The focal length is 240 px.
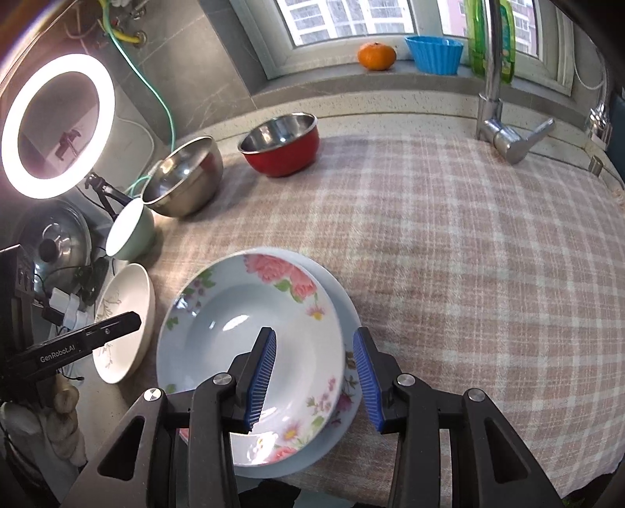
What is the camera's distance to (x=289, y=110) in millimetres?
425

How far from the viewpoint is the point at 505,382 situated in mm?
130

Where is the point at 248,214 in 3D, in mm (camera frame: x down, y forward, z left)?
(-71, 287, 82)

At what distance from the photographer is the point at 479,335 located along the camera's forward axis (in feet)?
0.514

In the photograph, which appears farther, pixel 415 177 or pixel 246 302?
pixel 415 177

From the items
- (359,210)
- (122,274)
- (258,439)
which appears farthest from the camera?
(122,274)

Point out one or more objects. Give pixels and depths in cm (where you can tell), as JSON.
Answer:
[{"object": "large white oval plate", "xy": [137, 297], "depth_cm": 29.3}, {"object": "steel bowl", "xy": [183, 177]}, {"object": "mint bowl", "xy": [127, 230], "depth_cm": 28.7}, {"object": "faucet", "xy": [494, 94]}, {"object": "ring light", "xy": [55, 125]}, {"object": "blue cup", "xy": [433, 52]}]

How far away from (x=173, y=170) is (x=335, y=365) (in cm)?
38.9

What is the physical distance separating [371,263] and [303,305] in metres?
0.074

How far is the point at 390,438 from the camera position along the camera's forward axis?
143 millimetres

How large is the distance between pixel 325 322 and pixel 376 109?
42.9cm

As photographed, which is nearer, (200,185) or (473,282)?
(473,282)

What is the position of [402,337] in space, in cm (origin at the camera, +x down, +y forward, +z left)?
(5.2, 17.6, -7.0)

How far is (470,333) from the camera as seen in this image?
0.160 m

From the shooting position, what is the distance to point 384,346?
17.7cm

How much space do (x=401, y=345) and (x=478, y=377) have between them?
0.233ft

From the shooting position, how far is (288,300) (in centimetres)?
19.1

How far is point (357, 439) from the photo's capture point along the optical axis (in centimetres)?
14.9
